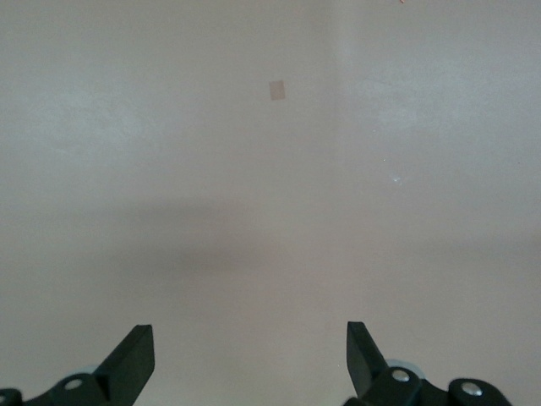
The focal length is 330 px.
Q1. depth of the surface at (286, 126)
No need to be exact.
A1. 21 inches

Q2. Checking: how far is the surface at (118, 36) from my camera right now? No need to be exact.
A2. 21 inches

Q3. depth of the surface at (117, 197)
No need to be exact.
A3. 23 inches

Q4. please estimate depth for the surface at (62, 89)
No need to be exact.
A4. 22 inches

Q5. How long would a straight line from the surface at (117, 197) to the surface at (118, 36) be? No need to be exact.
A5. 11 inches

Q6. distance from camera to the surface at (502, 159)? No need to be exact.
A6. 21 inches

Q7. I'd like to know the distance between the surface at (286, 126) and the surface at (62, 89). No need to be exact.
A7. 15 inches

